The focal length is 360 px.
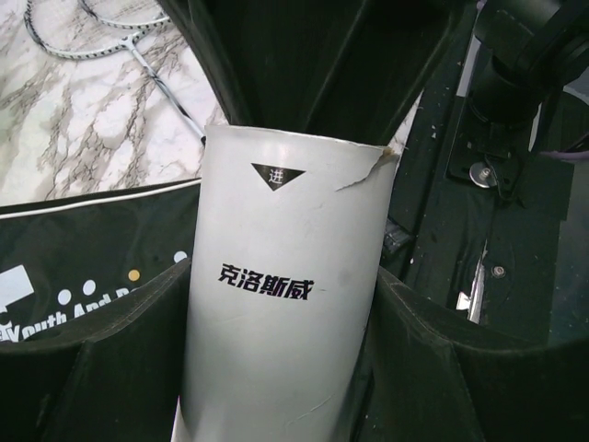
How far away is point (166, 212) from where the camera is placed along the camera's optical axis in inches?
11.92

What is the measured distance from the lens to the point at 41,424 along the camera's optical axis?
0.062m

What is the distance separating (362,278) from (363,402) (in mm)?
233

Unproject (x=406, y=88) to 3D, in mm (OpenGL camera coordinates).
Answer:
(29, 36, -95)

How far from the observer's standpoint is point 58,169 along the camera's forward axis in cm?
40.2

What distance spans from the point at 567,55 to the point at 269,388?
311mm

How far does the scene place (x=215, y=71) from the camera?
0.087m

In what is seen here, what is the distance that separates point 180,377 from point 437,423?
0.285 feet

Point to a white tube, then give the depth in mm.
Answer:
(285,183), 90 mm

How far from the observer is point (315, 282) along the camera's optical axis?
0.308 ft

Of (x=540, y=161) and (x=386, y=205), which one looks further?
(x=540, y=161)

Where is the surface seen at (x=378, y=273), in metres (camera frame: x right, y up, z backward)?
(0.030, -0.017, -0.131)

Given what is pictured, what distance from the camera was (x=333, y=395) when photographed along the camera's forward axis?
10.6 cm

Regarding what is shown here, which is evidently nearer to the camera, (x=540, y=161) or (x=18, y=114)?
(x=540, y=161)

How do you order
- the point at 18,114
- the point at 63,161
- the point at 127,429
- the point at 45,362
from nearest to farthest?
1. the point at 45,362
2. the point at 127,429
3. the point at 63,161
4. the point at 18,114

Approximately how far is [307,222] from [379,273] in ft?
0.167

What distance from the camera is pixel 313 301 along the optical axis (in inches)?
3.74

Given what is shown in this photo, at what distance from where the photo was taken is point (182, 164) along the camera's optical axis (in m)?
0.392
